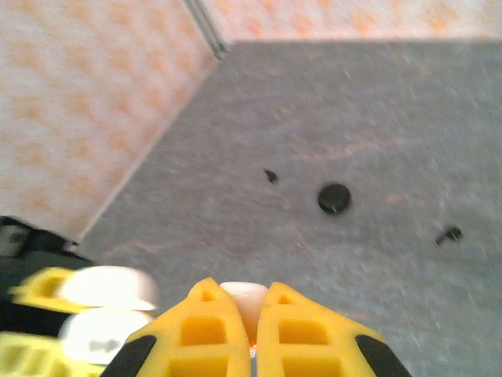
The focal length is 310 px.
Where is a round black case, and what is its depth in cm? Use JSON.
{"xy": [334, 198], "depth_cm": 45.1}
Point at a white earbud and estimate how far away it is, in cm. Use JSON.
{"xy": [246, 297], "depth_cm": 8.2}
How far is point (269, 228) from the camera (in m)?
0.490
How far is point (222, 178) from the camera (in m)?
0.588
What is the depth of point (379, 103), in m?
0.537
